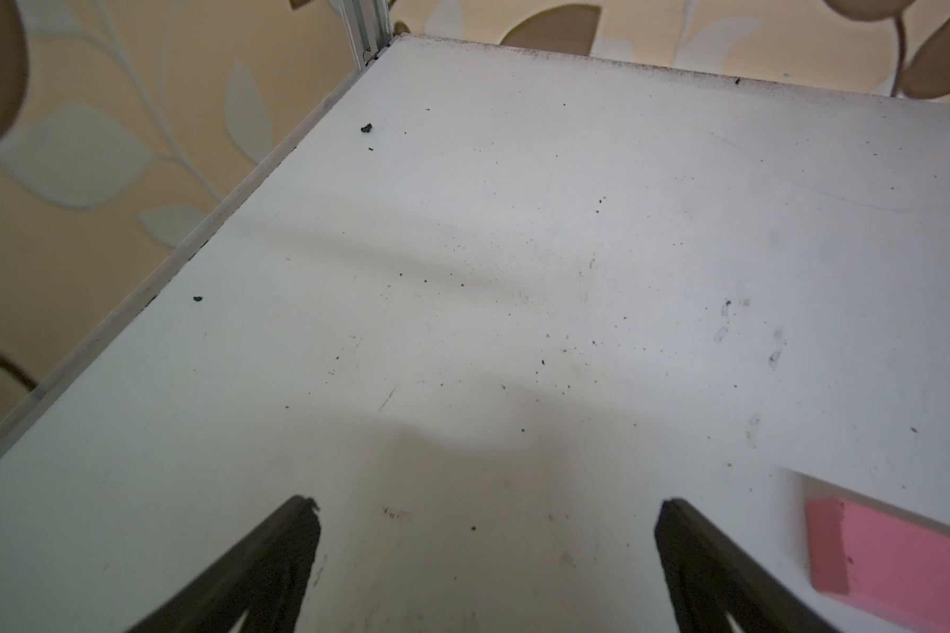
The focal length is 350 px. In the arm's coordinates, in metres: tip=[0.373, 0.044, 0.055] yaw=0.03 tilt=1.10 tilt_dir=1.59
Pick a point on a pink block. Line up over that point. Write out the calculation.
Pink block: pixel (905, 564)
Where the gripper would land: (487, 535)
Gap right in the picture ≈ 0.137 m
Gap up in the picture ≈ -0.010 m
Picture right, in the arm's axes = (cos(yaw), sin(yaw)) = (cos(0.03), sin(0.03)) = (1.000, 0.030)
Picture up, in the arm's axes = (-sin(yaw), cos(yaw)) = (-0.030, 1.000)
Move = gap right · picture right + gap up · picture up = 0.137 · (1.000, 0.030) + (-0.010) · (-0.030, 1.000) = (0.137, -0.006) m
Target = tip + move = (0.373, 0.044) + (0.137, -0.006) = (0.510, 0.038) m
Length of the move = √(0.137² + (-0.006)²) = 0.137 m
Lined up before the move (within 0.02 m)? 0.137 ≥ 0.02, so no
